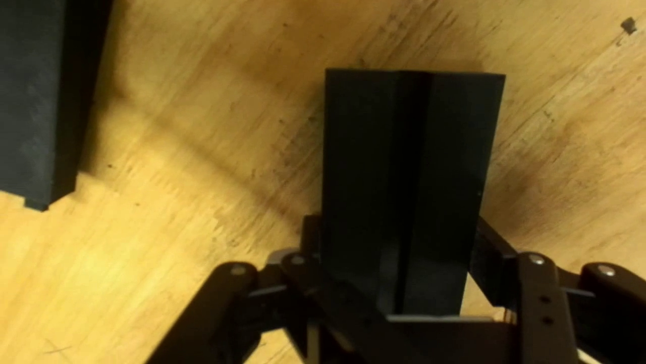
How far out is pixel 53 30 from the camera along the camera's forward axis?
116 millimetres

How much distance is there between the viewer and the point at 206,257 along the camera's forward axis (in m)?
0.179

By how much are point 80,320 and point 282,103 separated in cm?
15.8

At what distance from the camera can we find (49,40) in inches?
4.59

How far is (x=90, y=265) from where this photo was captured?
7.16 inches

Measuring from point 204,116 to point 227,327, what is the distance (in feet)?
0.302

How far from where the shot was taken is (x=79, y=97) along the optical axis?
0.439 ft

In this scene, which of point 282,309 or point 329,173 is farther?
point 329,173

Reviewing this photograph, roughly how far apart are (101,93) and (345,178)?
105 millimetres

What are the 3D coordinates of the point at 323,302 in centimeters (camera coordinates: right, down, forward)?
(0.0, 3.0, 9.3)

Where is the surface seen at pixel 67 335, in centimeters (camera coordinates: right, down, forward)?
(-13.8, 8.1, 19.8)

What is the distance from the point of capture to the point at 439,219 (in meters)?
0.149

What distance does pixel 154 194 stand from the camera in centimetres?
16.7

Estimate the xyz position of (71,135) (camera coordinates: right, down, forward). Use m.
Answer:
(-0.093, -0.018, 0.136)

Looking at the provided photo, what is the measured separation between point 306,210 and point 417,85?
0.072 metres

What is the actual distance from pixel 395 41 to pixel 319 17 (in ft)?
0.100

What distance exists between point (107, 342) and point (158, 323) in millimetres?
32

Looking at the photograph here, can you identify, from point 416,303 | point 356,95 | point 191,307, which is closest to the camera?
point 191,307

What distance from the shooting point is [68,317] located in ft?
0.636

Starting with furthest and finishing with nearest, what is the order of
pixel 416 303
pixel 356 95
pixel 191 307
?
pixel 416 303 > pixel 356 95 > pixel 191 307

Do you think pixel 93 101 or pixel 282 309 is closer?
pixel 282 309

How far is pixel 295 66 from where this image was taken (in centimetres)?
14.6

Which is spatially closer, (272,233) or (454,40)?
(454,40)
